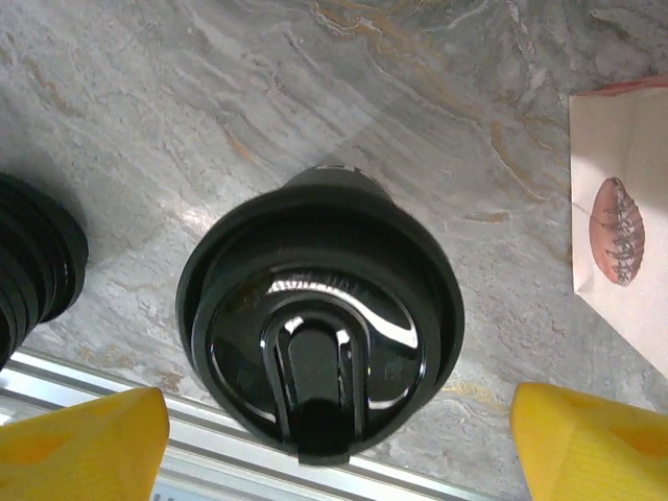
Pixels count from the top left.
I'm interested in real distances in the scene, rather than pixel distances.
The point at <344, 385> and the point at <262, 121> are 14.4cm apart.
Ranking the point at <269, 351> and the point at <463, 76> by depth, the farther comes out as the point at <463, 76>.
Measured in 3D, the distance from the point at <109, 231> to the point at <553, 432> is 23.9cm.
The 3D distance between the point at <463, 76> and the point at <269, 351> comes to 16.0cm.
Measured from the camera, the point at <12, 294> sits behind the point at <553, 432> by 9.9cm.
The camera's distance to the point at <262, 121> is greater than its distance to the point at <344, 385> by 9.1cm.
